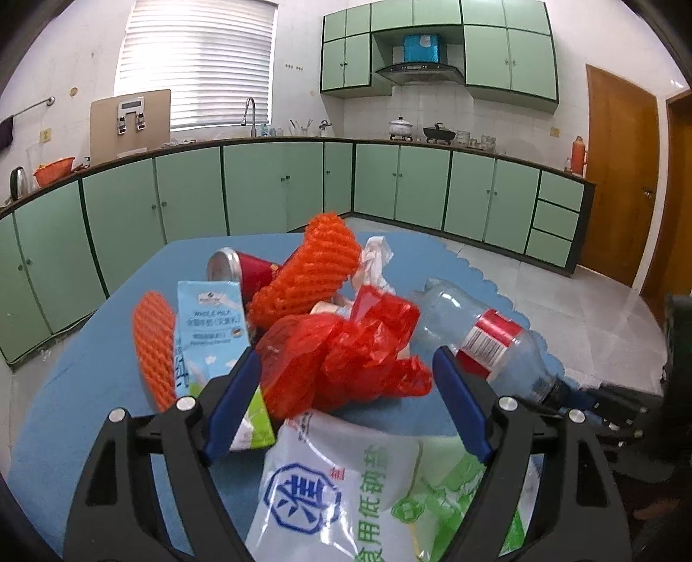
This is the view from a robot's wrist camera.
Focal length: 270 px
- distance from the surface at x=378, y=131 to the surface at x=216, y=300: 296.2 cm
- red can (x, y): x=234, y=268
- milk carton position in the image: x=212, y=324
